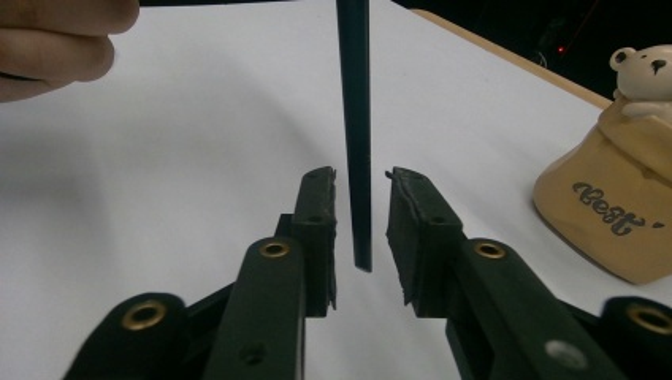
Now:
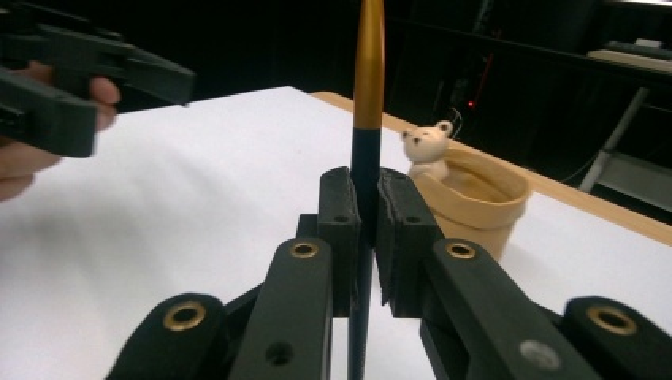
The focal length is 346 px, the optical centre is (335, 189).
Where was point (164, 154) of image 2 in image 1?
[249, 56]
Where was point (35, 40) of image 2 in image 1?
out of view
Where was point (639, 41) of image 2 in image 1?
out of view
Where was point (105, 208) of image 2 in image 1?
[190, 109]
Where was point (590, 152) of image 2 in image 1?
out of view
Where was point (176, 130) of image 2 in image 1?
[261, 30]
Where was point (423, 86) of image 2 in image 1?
[515, 21]
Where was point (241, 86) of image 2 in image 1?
out of view
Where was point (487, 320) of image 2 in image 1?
on the gripper
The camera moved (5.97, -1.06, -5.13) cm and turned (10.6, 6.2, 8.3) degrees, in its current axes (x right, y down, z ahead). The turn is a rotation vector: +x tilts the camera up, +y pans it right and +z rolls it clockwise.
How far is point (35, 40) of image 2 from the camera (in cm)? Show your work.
Same point in image 1: out of view, so can't triangulate
Depth ≈ 17.8 cm
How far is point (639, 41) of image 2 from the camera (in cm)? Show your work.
Same point in image 1: out of view, so can't triangulate
Depth ≈ 125.7 cm
